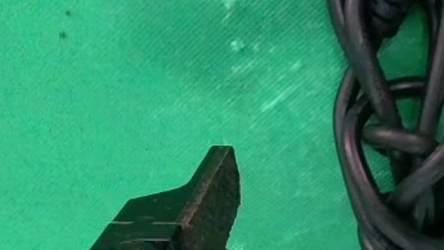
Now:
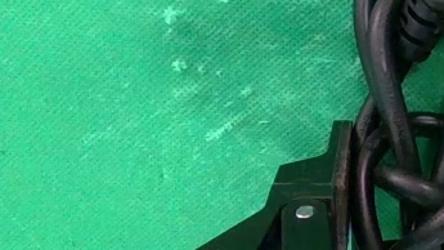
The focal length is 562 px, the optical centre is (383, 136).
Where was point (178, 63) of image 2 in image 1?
[236, 43]
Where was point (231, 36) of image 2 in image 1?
[282, 18]
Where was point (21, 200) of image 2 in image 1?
[97, 171]
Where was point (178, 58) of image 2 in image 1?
[236, 38]
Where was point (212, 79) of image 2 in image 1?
[266, 56]
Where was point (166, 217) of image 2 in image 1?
hidden
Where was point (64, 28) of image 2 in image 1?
[136, 16]
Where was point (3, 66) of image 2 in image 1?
[81, 51]
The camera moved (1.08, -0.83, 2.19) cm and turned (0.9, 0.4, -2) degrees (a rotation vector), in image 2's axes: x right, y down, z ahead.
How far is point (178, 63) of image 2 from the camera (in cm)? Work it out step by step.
Same point in image 1: (236, 43)
Lens distortion: small
Corrected for the turn = (236, 43) rotated by (-0.9, -0.4, 2) degrees = (235, 47)
Parallax in x = 235 - 178 = 57 px
Pixels from centre = 235 - 383 = -148 px
Depth = (focal length · move right - pixels from centre · move ahead) / parallax = (562 · 1.08 - (-148) · 2.19) / 57 = (606.96 - (-324.12)) / 57 = 931.08 / 57 = 16.3 cm
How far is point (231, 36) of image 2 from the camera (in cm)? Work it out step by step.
Same point in image 1: (282, 18)
Lens distortion: small
Corrected for the turn = (282, 18) rotated by (-0.9, -0.4, 2) degrees = (282, 24)
Parallax in x = 282 - 231 = 51 px
Pixels from centre = 282 - 383 = -101 px
Depth = (focal length · move right - pixels from centre · move ahead) / parallax = (562 · 1.08 - (-101) · 2.19) / 51 = (606.96 - (-221.19)) / 51 = 828.15 / 51 = 16.2 cm
